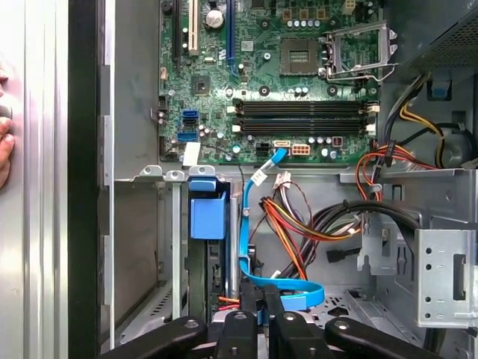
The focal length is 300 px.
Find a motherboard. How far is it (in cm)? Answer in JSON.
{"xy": [261, 76], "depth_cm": 33.4}
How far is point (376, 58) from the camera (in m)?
0.324
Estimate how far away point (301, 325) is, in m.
0.105
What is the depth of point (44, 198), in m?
0.369
